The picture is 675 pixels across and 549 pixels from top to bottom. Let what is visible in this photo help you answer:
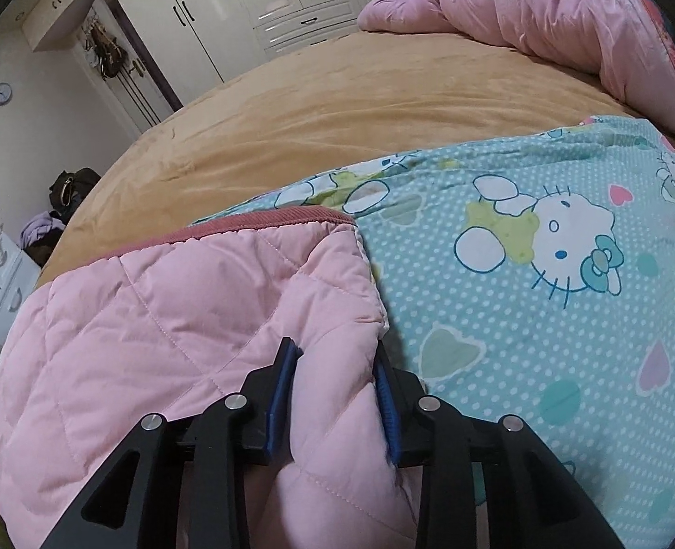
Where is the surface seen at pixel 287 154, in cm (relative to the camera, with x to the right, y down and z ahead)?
(-5.2, -12.8, 28.1)

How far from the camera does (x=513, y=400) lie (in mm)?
97

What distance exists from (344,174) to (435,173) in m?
0.07

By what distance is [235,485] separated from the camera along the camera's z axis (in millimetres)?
47

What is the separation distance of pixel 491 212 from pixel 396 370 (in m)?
0.12

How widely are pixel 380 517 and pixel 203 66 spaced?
2.48 meters

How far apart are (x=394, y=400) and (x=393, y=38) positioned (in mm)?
1029

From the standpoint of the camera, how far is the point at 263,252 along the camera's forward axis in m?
0.16

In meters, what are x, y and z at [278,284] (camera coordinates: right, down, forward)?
(-0.032, 0.006, 0.152)

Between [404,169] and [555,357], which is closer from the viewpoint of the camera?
[555,357]

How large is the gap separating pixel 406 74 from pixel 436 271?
39.9cm

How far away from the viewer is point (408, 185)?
18.8 cm

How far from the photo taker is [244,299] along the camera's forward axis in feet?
0.48

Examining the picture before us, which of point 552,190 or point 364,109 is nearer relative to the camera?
point 552,190

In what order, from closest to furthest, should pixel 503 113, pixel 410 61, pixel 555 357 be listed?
1. pixel 555 357
2. pixel 503 113
3. pixel 410 61

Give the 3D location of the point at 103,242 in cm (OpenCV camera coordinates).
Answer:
(-39.4, -5.6, 35.7)

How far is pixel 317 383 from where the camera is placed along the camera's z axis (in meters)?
0.09

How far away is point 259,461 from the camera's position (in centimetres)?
6.2

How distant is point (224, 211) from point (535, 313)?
0.26m

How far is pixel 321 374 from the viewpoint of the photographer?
0.09m

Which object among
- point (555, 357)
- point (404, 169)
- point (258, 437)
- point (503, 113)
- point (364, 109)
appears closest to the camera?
point (258, 437)

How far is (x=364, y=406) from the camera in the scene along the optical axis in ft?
0.27
